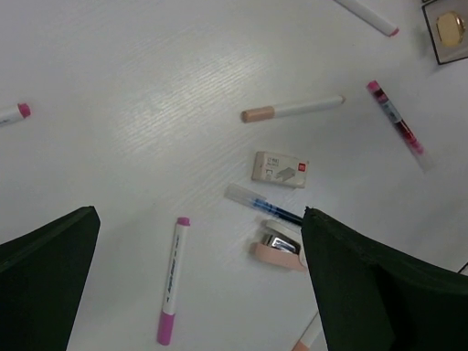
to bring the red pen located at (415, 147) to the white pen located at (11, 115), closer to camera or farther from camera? closer
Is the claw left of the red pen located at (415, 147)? Yes.
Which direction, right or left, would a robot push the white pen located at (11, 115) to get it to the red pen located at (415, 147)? right
